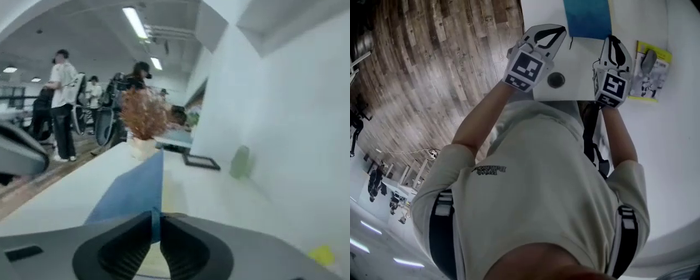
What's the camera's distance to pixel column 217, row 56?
71.9 cm
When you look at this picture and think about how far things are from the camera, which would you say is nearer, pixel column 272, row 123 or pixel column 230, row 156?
Pixel column 272, row 123
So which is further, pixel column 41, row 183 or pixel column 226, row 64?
Pixel column 41, row 183
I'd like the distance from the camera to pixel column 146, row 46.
320.2 cm
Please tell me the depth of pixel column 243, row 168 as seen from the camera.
46.9 cm
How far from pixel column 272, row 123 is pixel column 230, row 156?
25.3 cm
